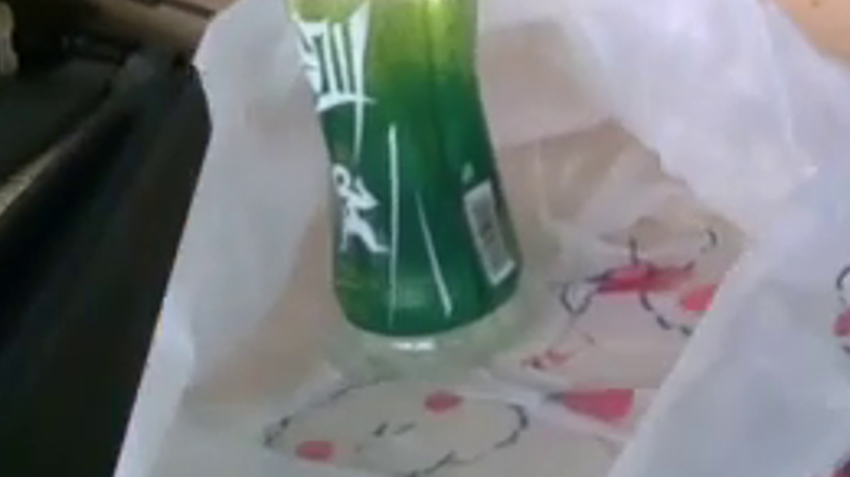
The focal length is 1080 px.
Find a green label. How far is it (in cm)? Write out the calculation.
Location: (420, 220)
Opposite edges: (332, 169), (490, 144)
Span in pixels = sqrt((490 - 332)^2 + (169 - 144)^2) = 160 px
Actual span: about 5.8 cm
Depth = focal length * actual span / span in pixels = 1080 * 5.8 / 160 = 39.1 cm
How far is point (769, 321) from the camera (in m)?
0.282
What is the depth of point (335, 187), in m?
0.391
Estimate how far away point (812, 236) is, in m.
0.305
